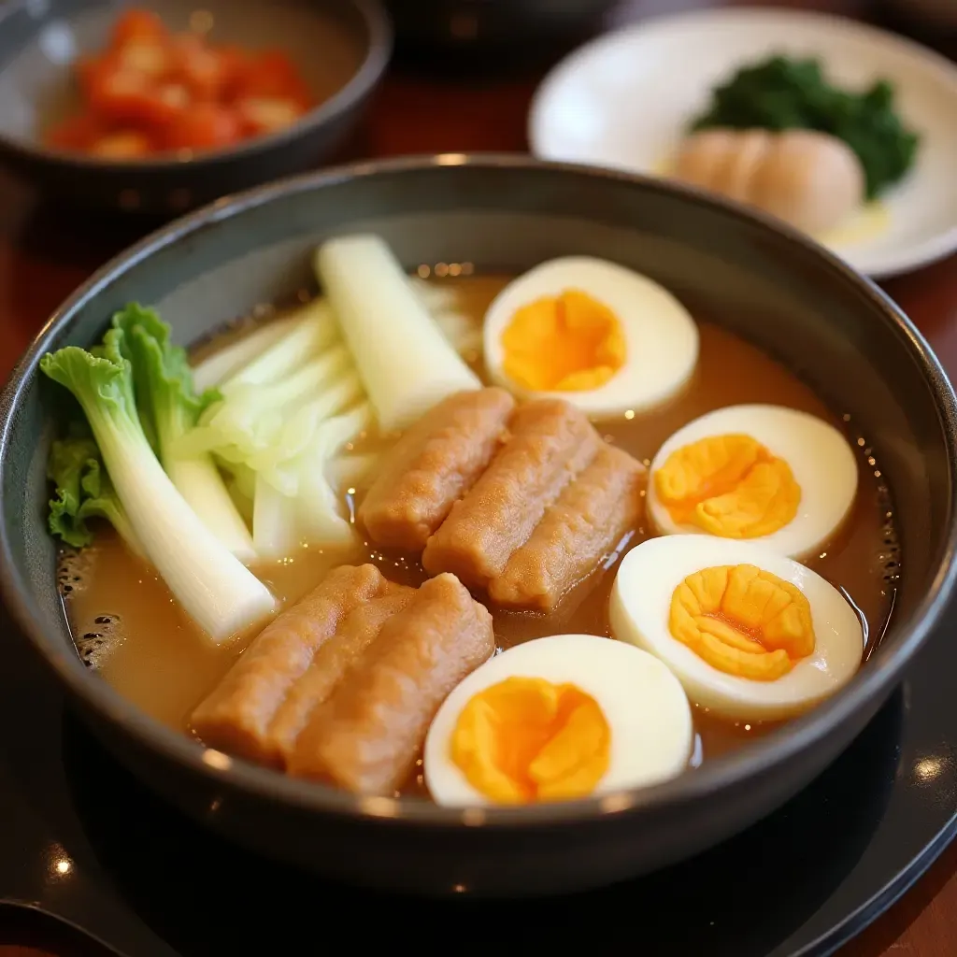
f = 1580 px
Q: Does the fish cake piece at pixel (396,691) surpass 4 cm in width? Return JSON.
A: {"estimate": false}
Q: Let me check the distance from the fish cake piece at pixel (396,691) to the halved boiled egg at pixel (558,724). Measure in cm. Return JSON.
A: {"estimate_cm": 3.3}
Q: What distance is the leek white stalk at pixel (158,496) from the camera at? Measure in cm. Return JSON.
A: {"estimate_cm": 36.3}
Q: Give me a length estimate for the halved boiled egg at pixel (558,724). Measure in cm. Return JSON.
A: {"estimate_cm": 5.3}
